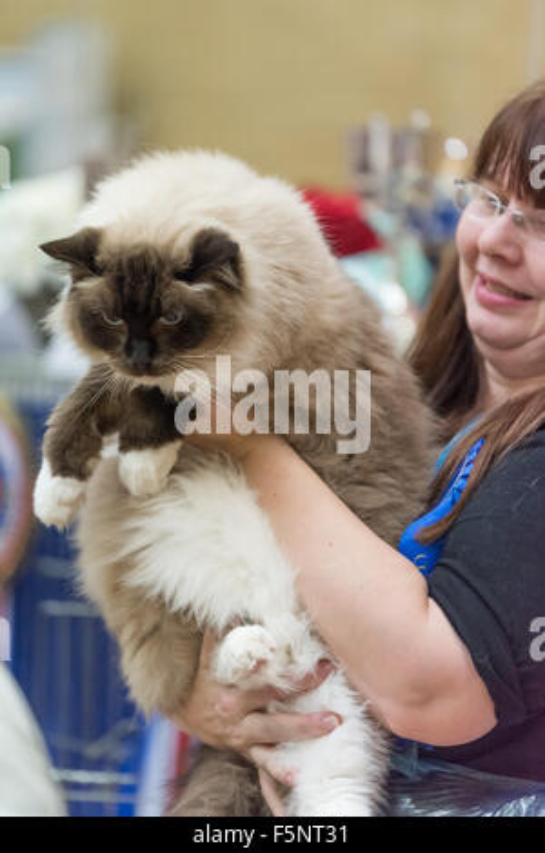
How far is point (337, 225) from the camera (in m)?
2.633
